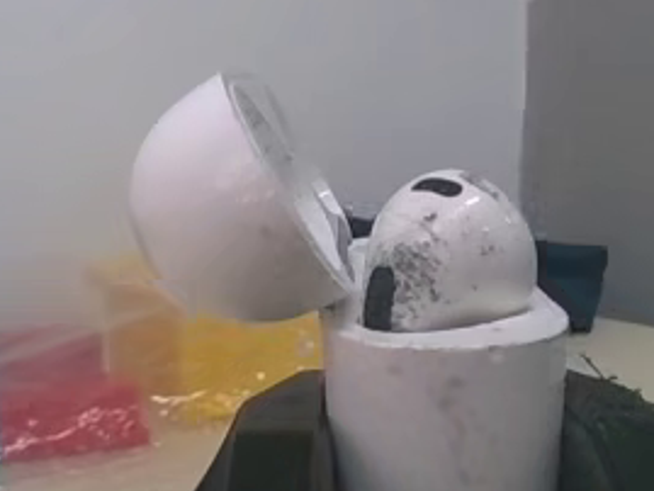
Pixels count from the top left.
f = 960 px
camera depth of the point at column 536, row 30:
0.915 meters
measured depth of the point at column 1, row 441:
0.421 meters
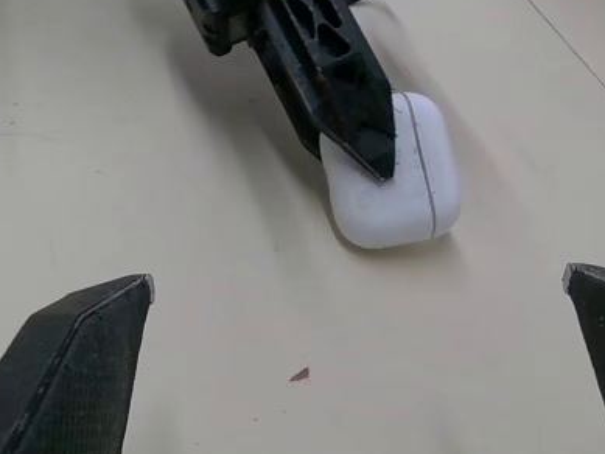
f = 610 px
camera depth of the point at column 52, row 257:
0.192 meters
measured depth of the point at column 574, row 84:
0.358 meters
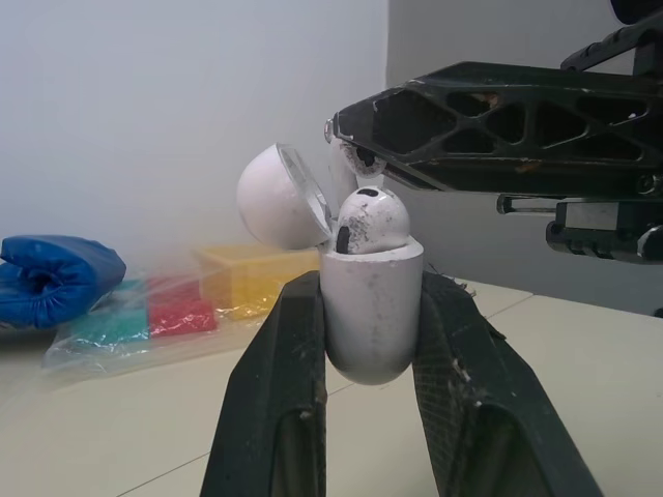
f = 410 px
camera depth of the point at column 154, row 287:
0.513 meters
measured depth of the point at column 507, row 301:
0.590 meters
